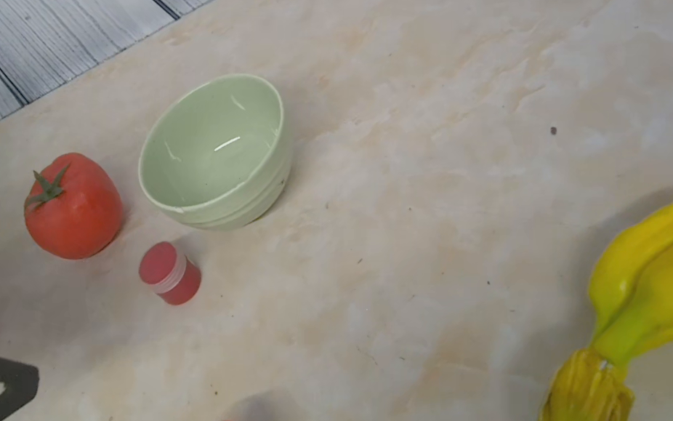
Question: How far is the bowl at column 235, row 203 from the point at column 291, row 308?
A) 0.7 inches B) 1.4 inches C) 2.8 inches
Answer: C

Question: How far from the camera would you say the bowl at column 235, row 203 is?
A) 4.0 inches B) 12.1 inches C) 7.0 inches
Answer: B

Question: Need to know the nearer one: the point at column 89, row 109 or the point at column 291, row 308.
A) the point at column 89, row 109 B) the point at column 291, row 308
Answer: B

